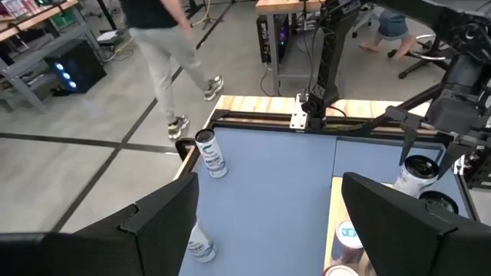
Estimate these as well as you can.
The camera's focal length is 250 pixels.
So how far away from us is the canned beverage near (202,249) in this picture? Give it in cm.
53.6cm

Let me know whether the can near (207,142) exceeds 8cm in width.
no

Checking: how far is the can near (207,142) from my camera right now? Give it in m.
0.644m

